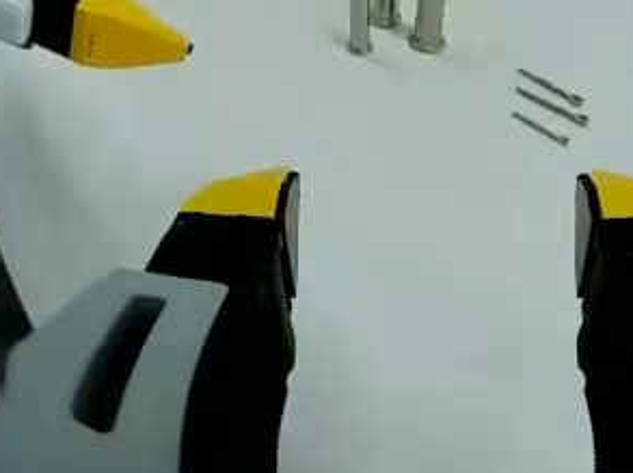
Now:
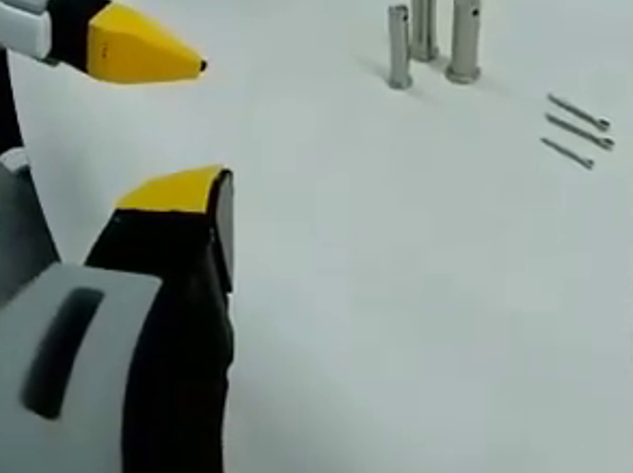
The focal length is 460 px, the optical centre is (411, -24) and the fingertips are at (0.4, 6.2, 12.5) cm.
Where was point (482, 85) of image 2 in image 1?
[447, 55]
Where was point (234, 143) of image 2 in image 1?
[202, 117]
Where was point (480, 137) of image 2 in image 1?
[446, 108]
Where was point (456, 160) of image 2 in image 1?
[421, 133]
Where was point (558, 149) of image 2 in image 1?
[529, 124]
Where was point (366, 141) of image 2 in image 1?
[324, 110]
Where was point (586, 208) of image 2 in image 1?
[560, 188]
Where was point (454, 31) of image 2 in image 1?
out of view
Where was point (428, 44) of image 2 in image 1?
[391, 10]
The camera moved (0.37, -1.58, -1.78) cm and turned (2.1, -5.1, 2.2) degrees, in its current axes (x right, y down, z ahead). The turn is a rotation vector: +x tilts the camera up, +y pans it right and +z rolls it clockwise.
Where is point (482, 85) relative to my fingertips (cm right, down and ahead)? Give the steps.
Match in image 1: (447, 55)
Lens distortion: too large to triangulate
Depth by eye ≈ 33.2 cm
Right of the camera ≈ 5.3 cm
Down from the camera ≈ 8.1 cm
From the fingertips = (right, down, depth) - fingertips = (5.3, 8.1, 33.2) - (0.4, 6.2, 12.5) = (4.9, 1.9, 20.7) cm
If I closed now, would that point be between the fingertips? no
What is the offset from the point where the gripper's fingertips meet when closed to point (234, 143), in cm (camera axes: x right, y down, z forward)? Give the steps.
Match in image 1: (202, 117)
Lens distortion: too large to triangulate
Depth by eye ≈ 26.9 cm
Right of the camera ≈ -11.5 cm
Down from the camera ≈ 10.9 cm
From the fingertips = (right, down, depth) - fingertips = (-11.5, 10.9, 26.9) - (0.4, 6.2, 12.5) = (-11.9, 4.7, 14.4) cm
If I closed now, would that point be between the fingertips? no
